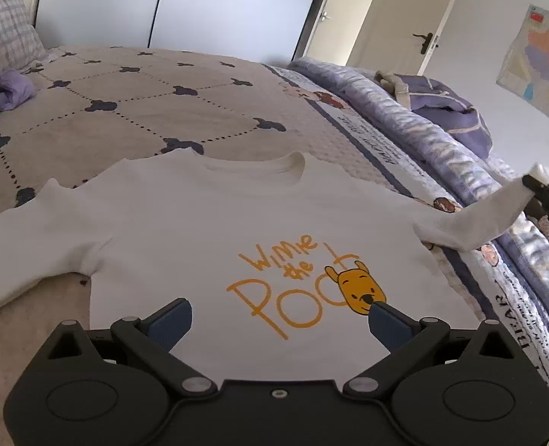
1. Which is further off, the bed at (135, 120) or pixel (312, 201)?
The bed at (135, 120).
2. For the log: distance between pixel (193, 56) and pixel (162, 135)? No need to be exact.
0.75 metres.
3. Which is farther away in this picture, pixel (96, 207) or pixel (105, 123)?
Pixel (105, 123).
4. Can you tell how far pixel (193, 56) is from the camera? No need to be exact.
0.91 metres.
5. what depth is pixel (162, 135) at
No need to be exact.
0.37 metres.
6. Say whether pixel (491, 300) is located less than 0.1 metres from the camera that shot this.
Nope.
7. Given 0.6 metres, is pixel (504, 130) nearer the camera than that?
Nope.
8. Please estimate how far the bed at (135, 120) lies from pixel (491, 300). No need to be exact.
0.58 metres.
